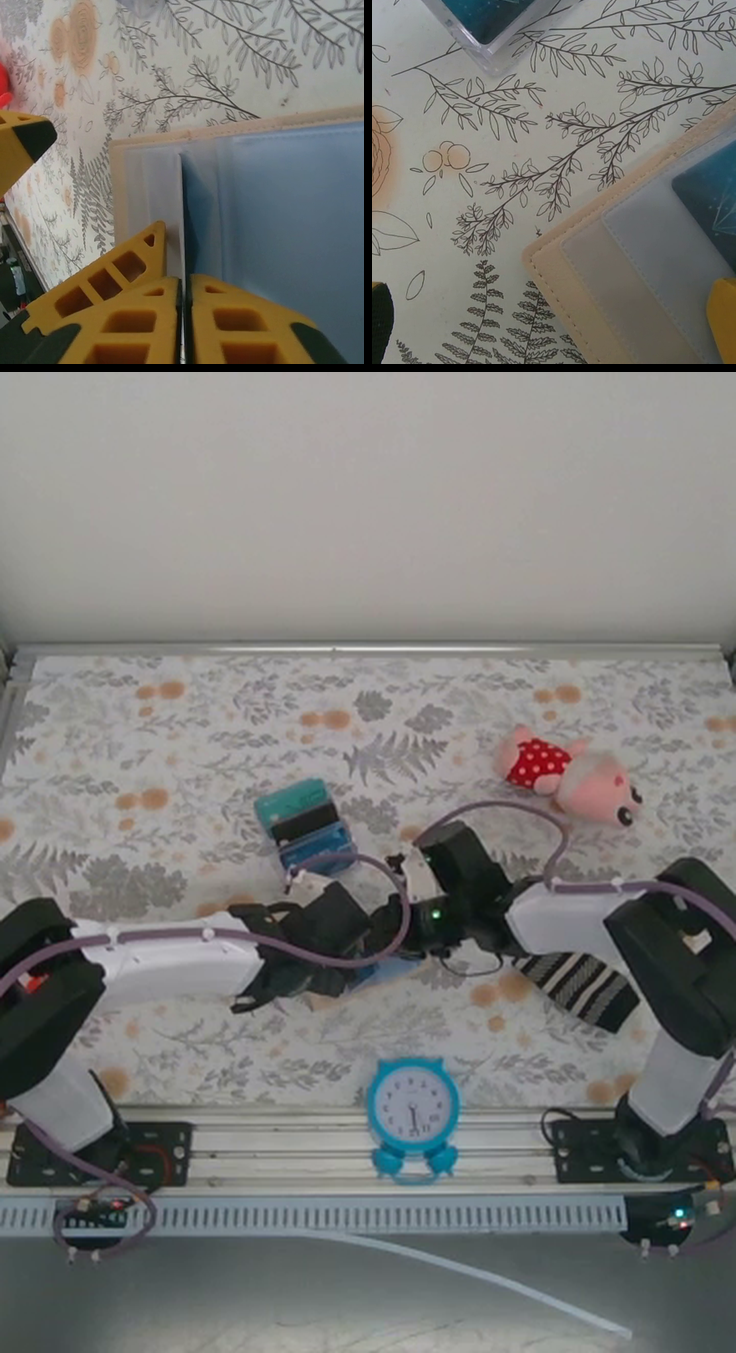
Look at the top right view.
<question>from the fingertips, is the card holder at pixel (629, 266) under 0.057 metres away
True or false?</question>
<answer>true</answer>
